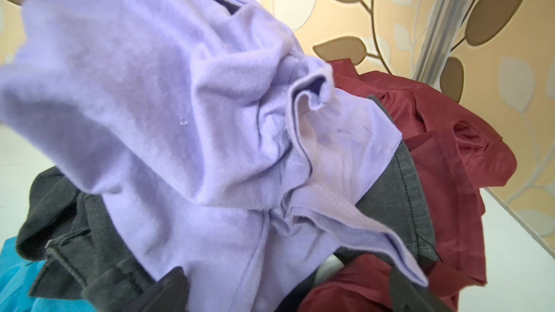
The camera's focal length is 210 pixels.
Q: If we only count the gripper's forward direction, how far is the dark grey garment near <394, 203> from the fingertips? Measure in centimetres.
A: Approx. 9.2 centimetres
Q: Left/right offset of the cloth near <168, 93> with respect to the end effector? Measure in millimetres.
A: 50 millimetres left
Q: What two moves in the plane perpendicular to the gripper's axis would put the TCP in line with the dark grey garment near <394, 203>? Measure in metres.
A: 0.102 metres right, then 0.032 metres down
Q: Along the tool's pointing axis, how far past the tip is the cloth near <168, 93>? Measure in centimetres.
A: Approx. 3.1 centimetres
